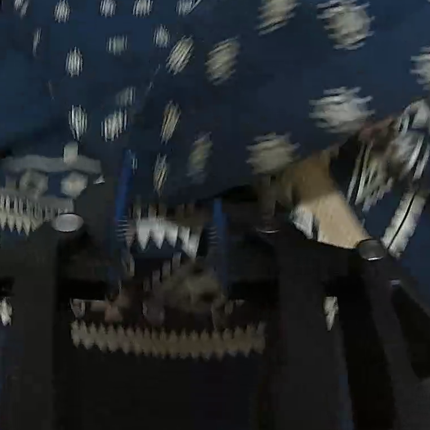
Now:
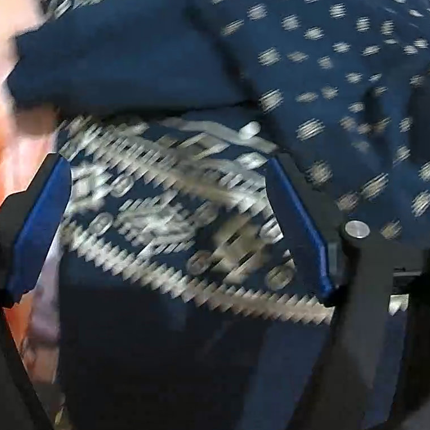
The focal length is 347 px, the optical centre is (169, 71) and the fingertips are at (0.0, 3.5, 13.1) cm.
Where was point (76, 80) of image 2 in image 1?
out of view
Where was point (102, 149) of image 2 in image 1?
out of view
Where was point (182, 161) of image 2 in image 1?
[27, 202]
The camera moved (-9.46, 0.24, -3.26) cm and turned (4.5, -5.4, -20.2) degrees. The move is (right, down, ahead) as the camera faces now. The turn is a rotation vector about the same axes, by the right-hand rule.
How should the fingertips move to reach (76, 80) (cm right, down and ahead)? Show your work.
Match in image 1: out of view, so can't triangulate
Depth by eye ~ 21.5 cm
Right of the camera = (x - centre x) * depth / focal length = (76 - 169) * 21.5 / 347 = -5.8 cm
Down from the camera = (y - centre y) * depth / focal length = (80 - 71) * 21.5 / 347 = 0.6 cm
From the fingertips = (right, down, depth) - fingertips = (-5.8, 0.6, 21.5) - (0.0, 3.5, 13.1) = (-5.8, -2.9, 8.4) cm
Would the fingertips close on that exact spot? no
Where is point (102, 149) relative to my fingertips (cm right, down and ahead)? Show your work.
Match in image 1: out of view, so can't triangulate
Depth by eye ~ 22.6 cm
Right of the camera ~ -4.5 cm
Down from the camera ~ 5.3 cm
From the fingertips = (right, down, depth) - fingertips = (-4.5, 5.3, 22.6) - (0.0, 3.5, 13.1) = (-4.5, 1.8, 9.5) cm
Would the fingertips close on that exact spot? no
